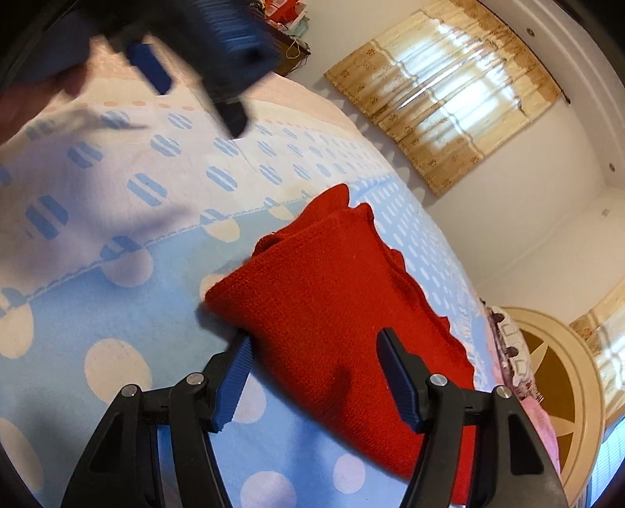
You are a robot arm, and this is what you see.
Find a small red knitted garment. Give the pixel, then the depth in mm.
[336, 309], 152 mm

